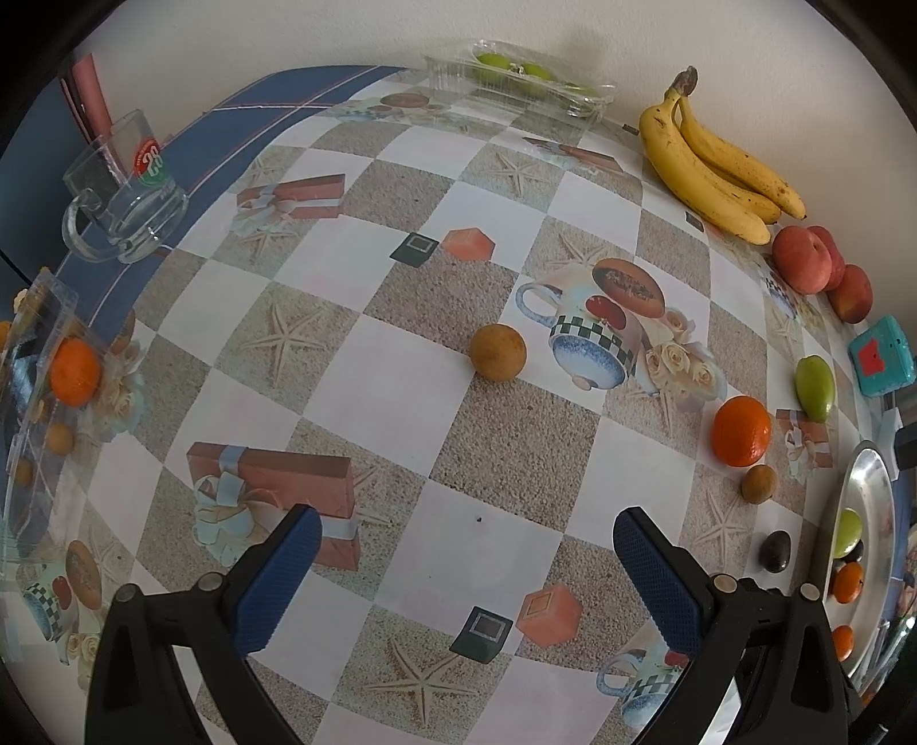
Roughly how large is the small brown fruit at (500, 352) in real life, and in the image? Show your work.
True size ~ 2.6 cm
Edge pixels: (469, 352), (526, 352)
Apparent size = 526 - 469 = 57 px
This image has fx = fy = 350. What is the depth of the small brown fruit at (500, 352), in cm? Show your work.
Distance = focal length * true size / apparent size = 350 * 2.6 / 57 = 16.0 cm
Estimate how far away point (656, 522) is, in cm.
15.5
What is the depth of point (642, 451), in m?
0.166
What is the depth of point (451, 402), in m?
0.165
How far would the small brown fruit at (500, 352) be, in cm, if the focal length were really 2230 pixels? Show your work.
Distance = focal length * true size / apparent size = 2230 * 2.6 / 57 = 101.7 cm
